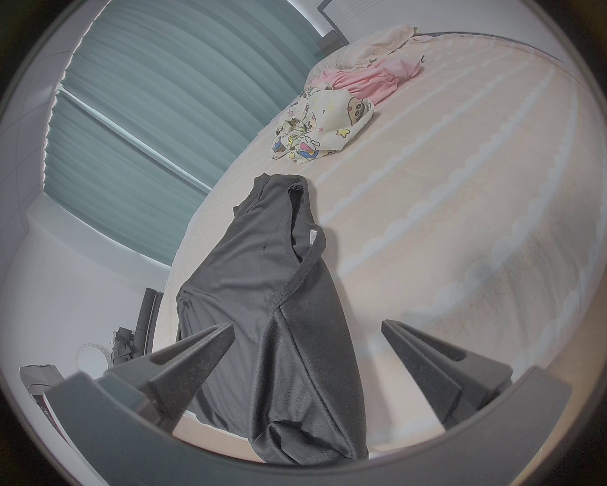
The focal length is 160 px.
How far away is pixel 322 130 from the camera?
23.5 cm

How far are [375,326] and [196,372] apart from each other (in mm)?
127

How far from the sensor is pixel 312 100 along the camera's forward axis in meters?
0.268

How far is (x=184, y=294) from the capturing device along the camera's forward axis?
48.4cm

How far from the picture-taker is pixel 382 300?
0.126 m

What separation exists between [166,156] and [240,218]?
162.9 centimetres

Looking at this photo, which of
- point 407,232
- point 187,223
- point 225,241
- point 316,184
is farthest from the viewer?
point 187,223

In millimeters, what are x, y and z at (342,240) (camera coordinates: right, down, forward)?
(45, -4, 181)

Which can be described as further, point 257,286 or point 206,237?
point 206,237

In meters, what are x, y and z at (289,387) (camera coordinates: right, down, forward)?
(-0.013, 0.145, 0.132)

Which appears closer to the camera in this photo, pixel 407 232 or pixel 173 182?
pixel 407 232

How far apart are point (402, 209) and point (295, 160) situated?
0.948 feet

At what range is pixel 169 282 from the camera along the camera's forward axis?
88.4 cm

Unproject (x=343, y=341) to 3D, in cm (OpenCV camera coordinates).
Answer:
(3.3, 8.0, 12.1)

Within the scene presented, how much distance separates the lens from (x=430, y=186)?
0.134 metres

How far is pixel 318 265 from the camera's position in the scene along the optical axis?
168mm

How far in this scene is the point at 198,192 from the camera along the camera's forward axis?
1555mm

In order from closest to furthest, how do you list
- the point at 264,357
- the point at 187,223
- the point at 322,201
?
the point at 264,357 → the point at 322,201 → the point at 187,223

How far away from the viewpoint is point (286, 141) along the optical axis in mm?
344

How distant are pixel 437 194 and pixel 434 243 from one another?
0.173 ft

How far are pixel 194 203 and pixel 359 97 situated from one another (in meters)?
1.927

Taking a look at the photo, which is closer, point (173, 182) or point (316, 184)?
point (316, 184)

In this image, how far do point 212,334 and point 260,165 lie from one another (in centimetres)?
58.0
